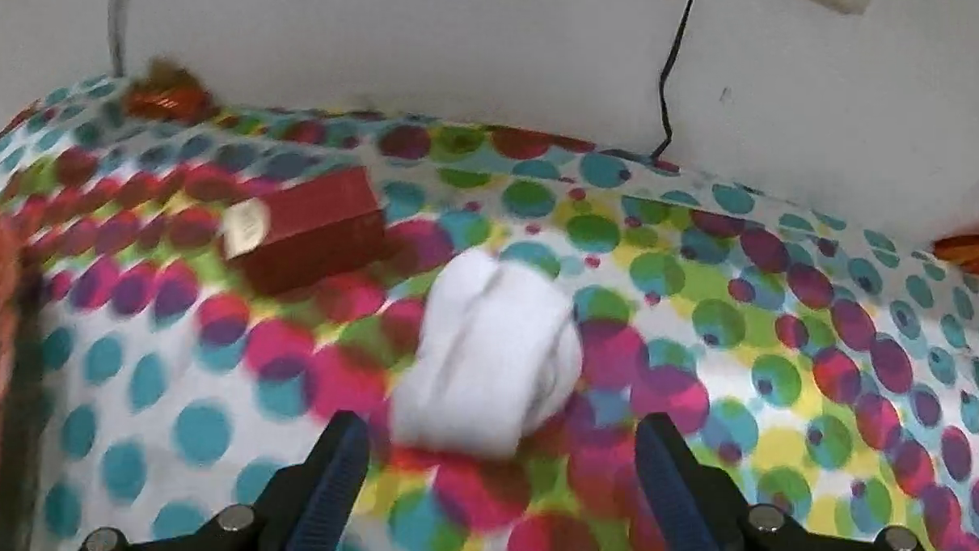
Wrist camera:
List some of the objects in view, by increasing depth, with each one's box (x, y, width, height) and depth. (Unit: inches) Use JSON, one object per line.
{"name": "white cloth roll", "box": [391, 248, 190, 210], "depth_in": 5.0}
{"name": "dark red box", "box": [220, 167, 165, 129], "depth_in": 6.8}
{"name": "red snack wrapper", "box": [123, 59, 93, 65], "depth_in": 10.5}

